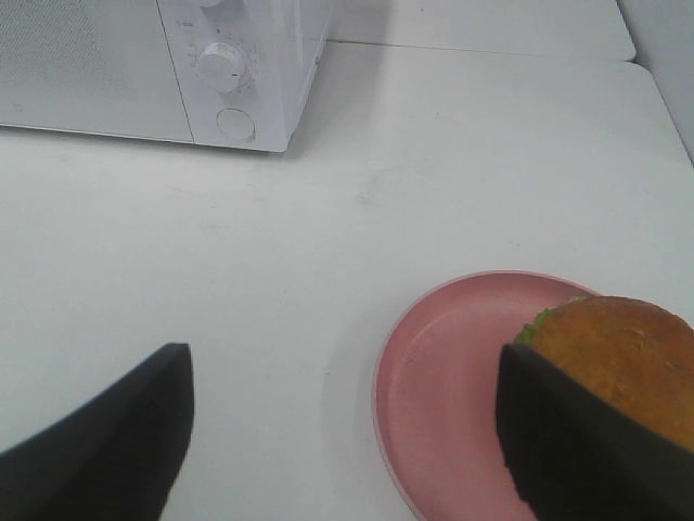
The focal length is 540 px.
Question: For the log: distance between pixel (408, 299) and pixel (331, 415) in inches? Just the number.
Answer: 4.4

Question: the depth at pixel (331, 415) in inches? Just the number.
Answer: 14.3

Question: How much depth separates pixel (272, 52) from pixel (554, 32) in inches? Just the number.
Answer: 10.3

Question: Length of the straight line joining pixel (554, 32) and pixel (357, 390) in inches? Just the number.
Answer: 22.3

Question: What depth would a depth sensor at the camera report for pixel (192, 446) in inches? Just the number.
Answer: 13.8

